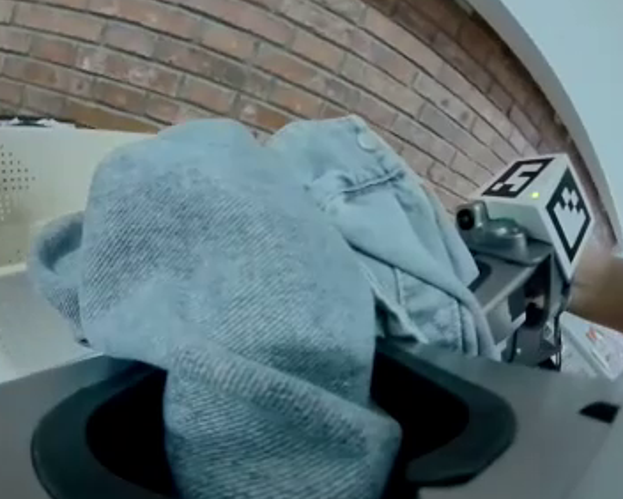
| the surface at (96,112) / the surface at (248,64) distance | 347 mm |
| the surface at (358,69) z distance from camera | 513 mm |
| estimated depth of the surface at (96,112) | 414 mm |
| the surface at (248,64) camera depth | 454 mm |
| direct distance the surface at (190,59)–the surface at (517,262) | 597 mm |
